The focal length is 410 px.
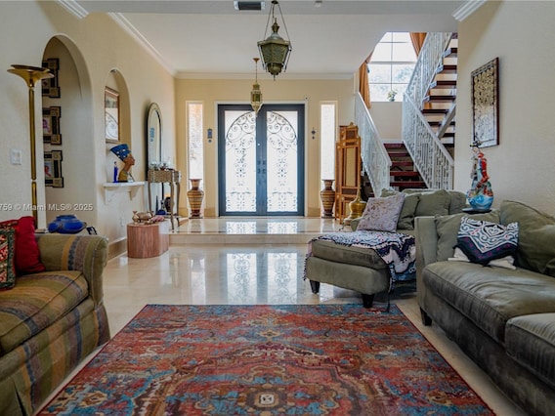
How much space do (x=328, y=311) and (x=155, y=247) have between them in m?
2.98

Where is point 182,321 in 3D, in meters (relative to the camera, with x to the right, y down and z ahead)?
(-0.70, 0.83, 2.99)

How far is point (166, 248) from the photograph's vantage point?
581cm

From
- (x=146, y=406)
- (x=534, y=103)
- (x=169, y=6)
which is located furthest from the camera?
(x=169, y=6)

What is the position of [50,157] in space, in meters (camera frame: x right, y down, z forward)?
(-2.59, -0.57, 4.68)

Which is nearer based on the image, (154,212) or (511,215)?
(511,215)

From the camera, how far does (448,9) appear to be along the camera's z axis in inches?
166

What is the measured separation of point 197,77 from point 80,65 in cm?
421

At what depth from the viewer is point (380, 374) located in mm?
2209

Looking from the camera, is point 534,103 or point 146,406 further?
point 534,103

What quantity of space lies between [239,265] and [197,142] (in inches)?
179

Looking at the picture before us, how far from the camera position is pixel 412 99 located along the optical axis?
7.94 meters

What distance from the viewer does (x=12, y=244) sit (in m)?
2.21

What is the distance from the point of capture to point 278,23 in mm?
5391

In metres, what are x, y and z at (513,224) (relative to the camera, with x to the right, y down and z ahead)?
(1.59, 0.11, 2.74)

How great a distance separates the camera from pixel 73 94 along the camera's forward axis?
4.61 meters

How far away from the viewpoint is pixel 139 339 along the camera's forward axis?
268 centimetres

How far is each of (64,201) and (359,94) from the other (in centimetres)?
579

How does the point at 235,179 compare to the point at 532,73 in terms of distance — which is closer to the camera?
the point at 532,73

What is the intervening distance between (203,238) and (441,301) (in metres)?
4.32

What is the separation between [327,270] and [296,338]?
0.96m

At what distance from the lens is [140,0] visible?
13.1 ft

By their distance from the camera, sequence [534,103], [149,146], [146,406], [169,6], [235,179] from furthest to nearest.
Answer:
[235,179]
[149,146]
[169,6]
[534,103]
[146,406]
